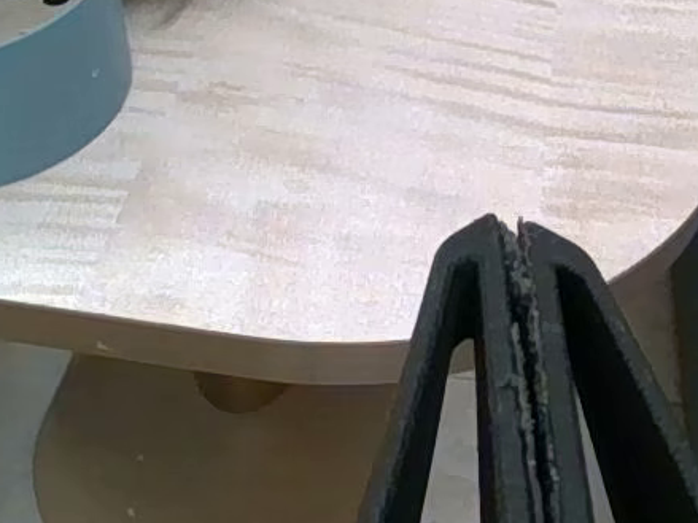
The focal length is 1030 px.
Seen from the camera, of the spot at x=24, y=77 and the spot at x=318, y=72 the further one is the spot at x=318, y=72.
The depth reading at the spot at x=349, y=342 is 29.0 cm.
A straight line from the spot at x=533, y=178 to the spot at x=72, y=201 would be 14.5 cm long.
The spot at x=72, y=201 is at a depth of 32.1 cm.
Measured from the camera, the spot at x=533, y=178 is 32.9 cm away.
